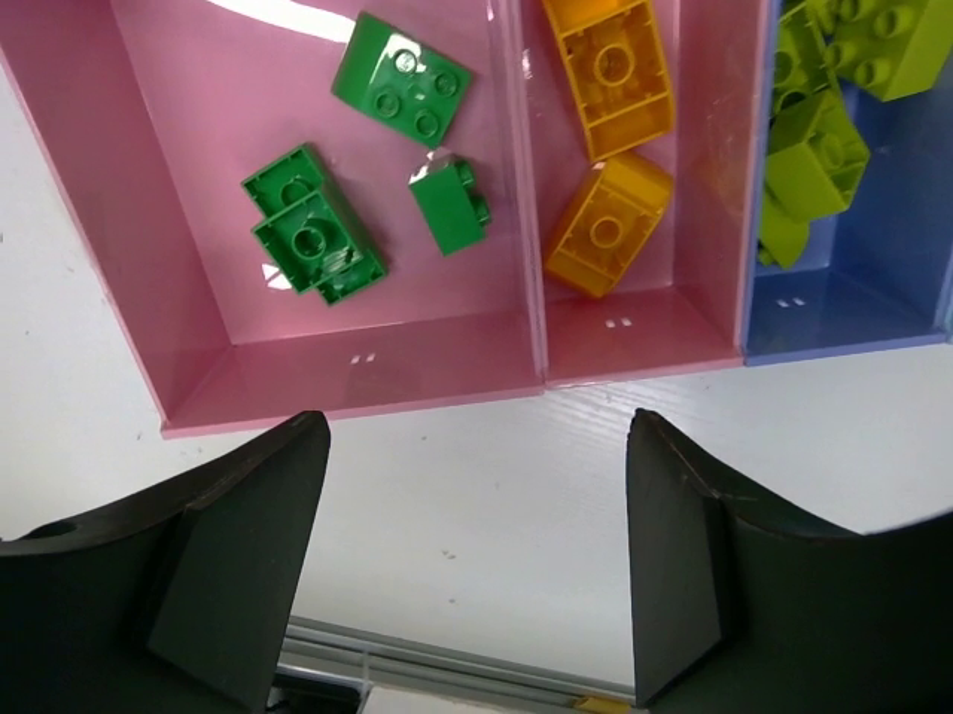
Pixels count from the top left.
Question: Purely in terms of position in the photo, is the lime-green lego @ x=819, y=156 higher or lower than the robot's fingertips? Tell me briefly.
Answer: The lime-green lego @ x=819, y=156 is higher in the photo.

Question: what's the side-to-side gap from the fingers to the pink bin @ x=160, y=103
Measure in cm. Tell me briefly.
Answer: 12.4 cm left to line up with the pink bin @ x=160, y=103.

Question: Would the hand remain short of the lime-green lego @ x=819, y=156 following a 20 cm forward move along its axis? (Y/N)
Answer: N

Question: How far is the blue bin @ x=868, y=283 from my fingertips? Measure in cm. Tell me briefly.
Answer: About 20.5 cm.

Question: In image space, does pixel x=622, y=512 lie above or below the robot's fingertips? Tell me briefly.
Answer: Pixel x=622, y=512 appears below the robot's fingertips in the photo.

